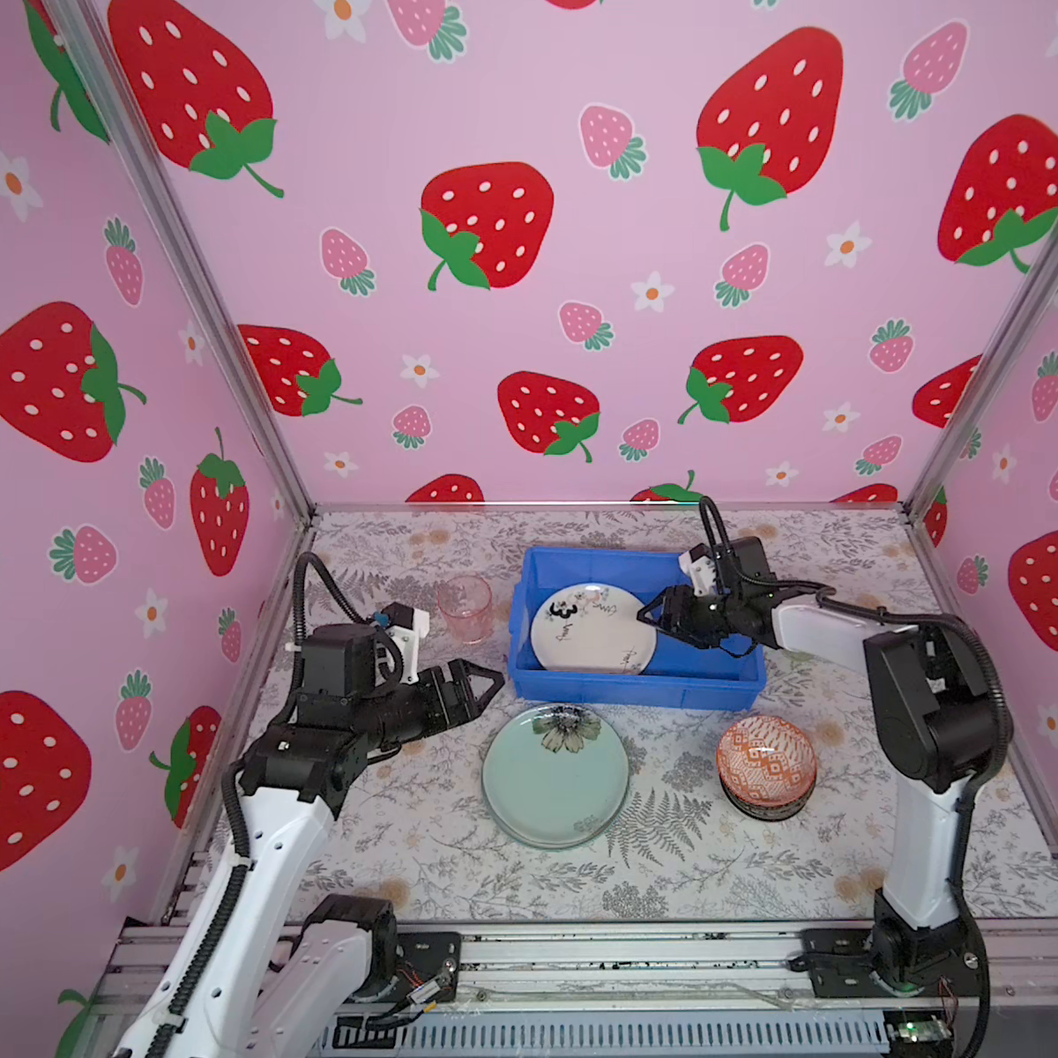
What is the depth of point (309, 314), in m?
0.971
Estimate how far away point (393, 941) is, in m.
0.687
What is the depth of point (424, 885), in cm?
82.0
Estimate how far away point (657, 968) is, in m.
0.770
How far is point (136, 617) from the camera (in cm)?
81.2
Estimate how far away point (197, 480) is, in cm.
94.0
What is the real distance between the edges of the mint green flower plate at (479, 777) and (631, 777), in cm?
20.9
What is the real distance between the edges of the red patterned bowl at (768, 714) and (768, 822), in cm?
13.1
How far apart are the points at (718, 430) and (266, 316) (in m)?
0.757
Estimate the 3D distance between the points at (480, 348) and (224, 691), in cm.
68.4
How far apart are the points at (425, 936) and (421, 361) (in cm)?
83.0
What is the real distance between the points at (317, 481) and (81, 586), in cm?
54.3
